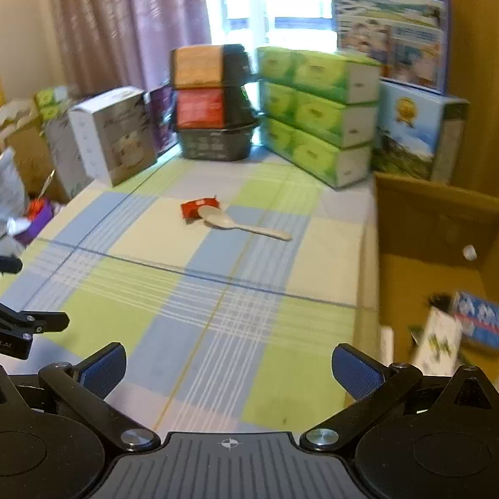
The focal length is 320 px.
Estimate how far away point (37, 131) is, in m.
1.002
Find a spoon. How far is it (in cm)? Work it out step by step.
Position in the image: (214, 216)
Endpoints: (197, 210), (275, 238)
Size in the image = √((275 - 197)² + (238 - 210)²) = 83 px
Real size ≈ 13.3 cm
Depth = focal length × real size / size in the image = 320 × 13.3 / 83 = 51.3 cm
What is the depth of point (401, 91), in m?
0.436
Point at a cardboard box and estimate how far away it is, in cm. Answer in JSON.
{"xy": [111, 124], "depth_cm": 56.6}
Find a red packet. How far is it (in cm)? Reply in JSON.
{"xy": [188, 209], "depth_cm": 52.4}
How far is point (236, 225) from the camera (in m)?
0.504
